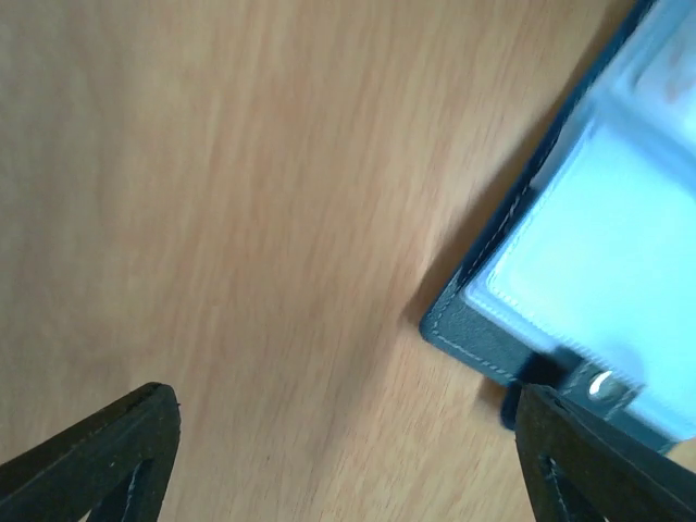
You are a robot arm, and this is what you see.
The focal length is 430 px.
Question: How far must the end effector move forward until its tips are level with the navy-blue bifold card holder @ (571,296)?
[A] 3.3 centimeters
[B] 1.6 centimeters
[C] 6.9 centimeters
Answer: A

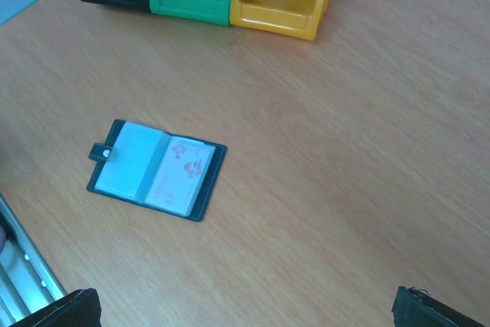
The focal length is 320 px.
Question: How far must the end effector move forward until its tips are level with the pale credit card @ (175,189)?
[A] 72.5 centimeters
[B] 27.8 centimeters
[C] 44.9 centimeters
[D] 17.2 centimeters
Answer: B

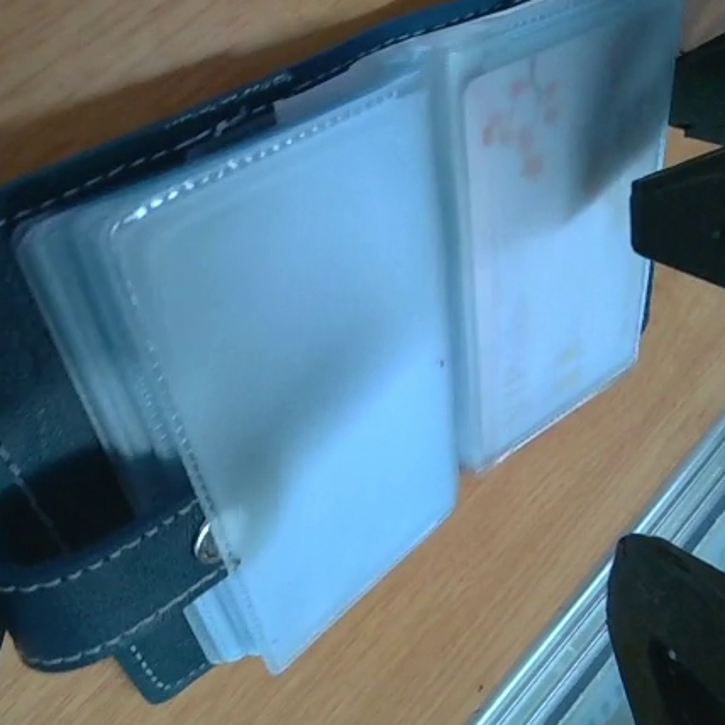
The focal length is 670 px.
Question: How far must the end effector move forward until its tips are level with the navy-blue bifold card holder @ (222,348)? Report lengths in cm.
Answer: 0.7 centimeters

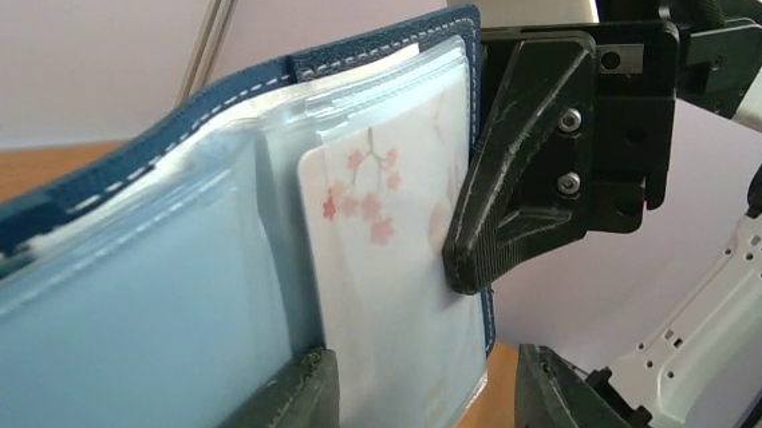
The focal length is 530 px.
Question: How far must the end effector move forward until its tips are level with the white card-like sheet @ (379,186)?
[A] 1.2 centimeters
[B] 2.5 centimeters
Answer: A

